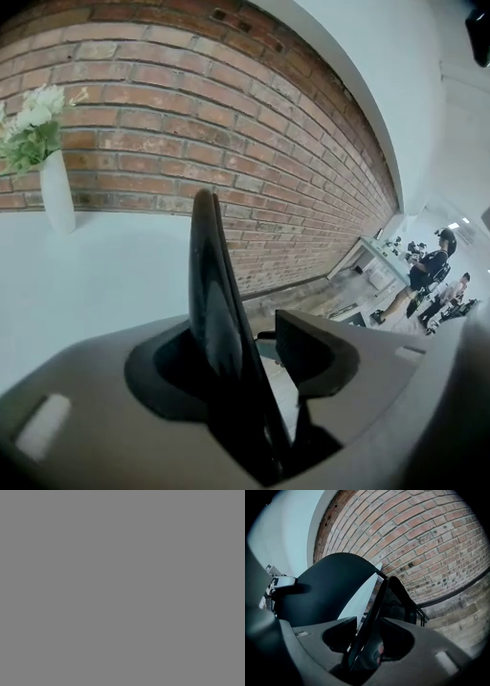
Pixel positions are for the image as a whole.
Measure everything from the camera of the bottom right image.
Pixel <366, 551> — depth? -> 15.7 in, roughly.
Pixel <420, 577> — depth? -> 15.1 in, roughly.
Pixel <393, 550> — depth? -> 13.2 in, roughly.
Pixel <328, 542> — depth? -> 16.3 in, roughly.
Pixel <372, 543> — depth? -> 13.7 in, roughly.
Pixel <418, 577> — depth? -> 15.3 in, roughly.
